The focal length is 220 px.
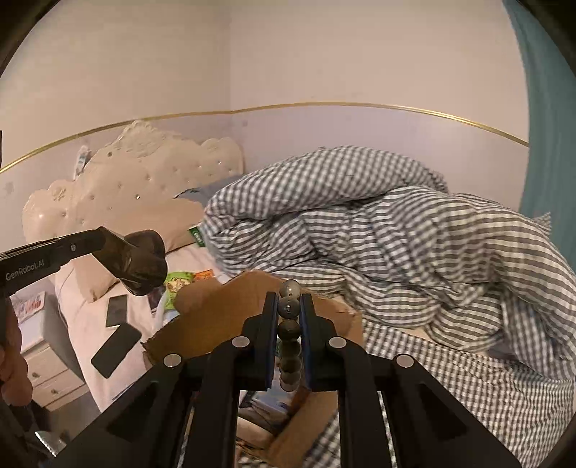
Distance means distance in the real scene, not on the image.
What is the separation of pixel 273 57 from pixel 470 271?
1.658 m

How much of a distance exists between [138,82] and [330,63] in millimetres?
1180

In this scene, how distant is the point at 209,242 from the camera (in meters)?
0.523

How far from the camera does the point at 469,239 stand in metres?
0.310

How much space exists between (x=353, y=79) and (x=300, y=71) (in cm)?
36.6

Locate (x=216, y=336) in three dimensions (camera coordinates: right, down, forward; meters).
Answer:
(-0.145, 0.191, 0.404)

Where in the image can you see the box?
[216, 320]

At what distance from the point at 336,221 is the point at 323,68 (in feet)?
3.740

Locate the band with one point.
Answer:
(289, 330)

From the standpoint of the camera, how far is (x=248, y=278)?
1.493 feet

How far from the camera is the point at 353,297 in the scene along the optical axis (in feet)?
1.709

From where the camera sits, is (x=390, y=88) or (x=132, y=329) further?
(x=390, y=88)

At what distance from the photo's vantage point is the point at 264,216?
520 millimetres

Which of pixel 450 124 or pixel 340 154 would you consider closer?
pixel 340 154

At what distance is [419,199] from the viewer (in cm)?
40.5

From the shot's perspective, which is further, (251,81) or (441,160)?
(251,81)

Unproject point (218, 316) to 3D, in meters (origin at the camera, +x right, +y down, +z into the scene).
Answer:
(-0.137, 0.147, 0.405)

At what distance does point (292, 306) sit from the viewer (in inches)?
4.13

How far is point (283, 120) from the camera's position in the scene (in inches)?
53.32
